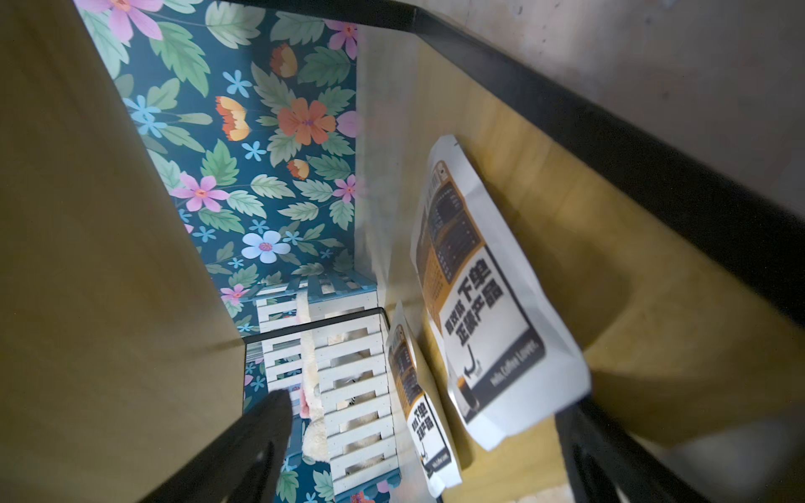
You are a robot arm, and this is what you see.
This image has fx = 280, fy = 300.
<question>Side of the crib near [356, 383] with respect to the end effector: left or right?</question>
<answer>Should be left.</answer>
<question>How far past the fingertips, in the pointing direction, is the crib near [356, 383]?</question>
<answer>Around 22.9 centimeters forward.</answer>
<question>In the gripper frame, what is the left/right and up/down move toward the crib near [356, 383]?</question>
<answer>Shift 9.1 centimeters left and 27.4 centimeters down.</answer>
